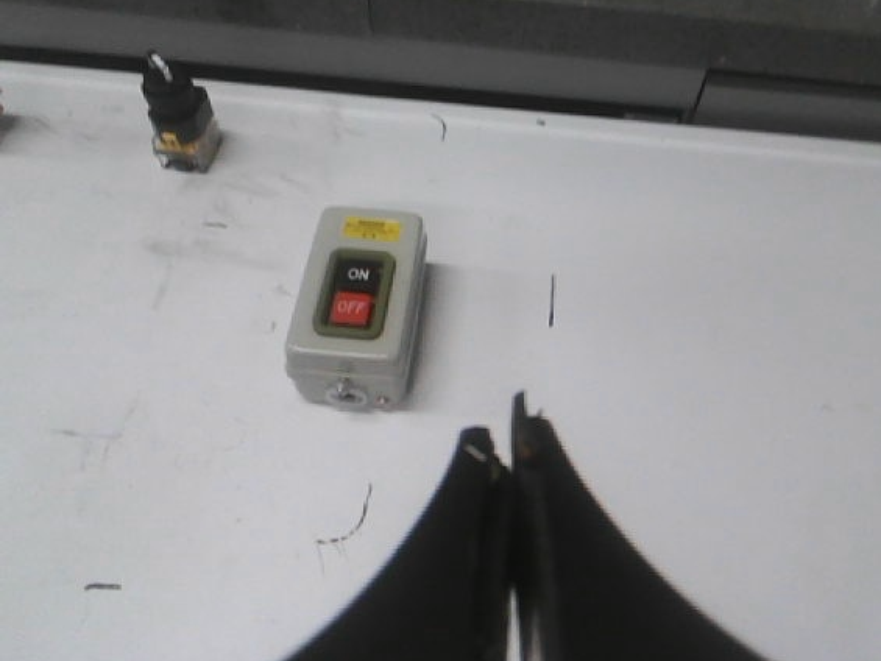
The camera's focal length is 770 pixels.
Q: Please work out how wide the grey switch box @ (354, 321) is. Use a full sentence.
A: Measured across, the grey switch box @ (354, 321) comes to 6.0 centimeters.
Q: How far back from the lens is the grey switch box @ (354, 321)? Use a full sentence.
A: The distance between the lens and the grey switch box @ (354, 321) is 36.3 centimeters.
